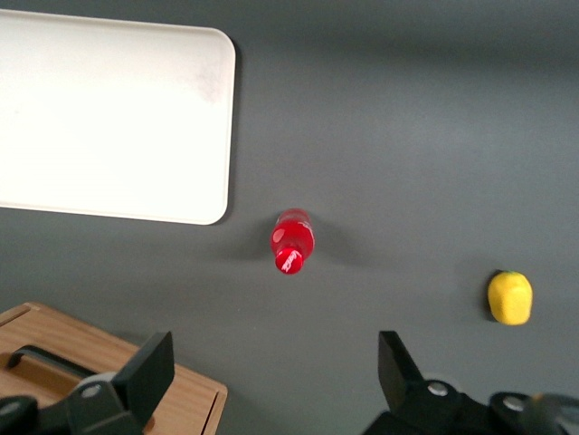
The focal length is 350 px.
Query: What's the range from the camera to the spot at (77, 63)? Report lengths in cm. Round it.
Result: 48 centimeters
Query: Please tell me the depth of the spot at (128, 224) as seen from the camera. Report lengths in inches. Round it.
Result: 20 inches
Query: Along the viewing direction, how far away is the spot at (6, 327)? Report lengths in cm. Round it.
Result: 46 centimeters
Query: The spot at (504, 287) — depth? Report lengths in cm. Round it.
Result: 49 centimeters
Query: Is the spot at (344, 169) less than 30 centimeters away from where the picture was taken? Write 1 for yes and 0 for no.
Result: 0
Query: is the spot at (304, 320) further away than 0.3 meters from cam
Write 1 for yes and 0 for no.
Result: 1
